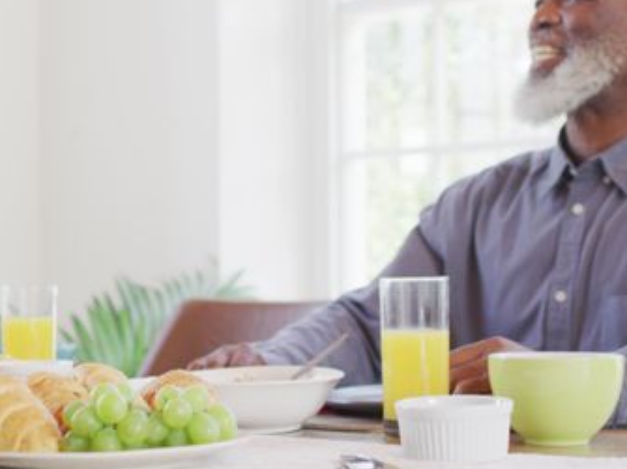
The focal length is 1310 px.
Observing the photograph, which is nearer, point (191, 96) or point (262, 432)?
point (262, 432)

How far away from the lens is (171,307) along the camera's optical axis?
161 inches

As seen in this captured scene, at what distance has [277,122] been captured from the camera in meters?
4.35

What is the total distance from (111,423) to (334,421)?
1.45 feet

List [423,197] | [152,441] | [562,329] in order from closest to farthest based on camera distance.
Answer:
[152,441] < [562,329] < [423,197]

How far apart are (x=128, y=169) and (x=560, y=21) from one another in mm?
2323

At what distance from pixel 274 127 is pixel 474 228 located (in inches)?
79.8

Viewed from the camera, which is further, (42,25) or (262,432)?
(42,25)

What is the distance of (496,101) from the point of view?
4.08m

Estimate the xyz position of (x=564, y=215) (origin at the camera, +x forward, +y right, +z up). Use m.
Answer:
(2.23, 0.42, 0.03)

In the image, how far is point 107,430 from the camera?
3.66 feet

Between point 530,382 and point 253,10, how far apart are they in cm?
315

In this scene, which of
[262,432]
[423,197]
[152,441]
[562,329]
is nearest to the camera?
[152,441]

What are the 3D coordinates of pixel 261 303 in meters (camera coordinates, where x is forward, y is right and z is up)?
(2.41, -0.10, -0.13)

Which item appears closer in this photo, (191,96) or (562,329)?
(562,329)

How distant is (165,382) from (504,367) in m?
0.34

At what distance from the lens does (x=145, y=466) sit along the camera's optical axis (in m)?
1.11

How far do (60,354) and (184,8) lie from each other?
6.93ft

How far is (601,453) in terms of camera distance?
1229 millimetres

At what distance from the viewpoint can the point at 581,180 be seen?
2.24 metres

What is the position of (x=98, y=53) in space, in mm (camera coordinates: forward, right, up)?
(4544, -749, 632)

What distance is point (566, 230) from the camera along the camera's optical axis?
220 centimetres

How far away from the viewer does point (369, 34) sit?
434 centimetres
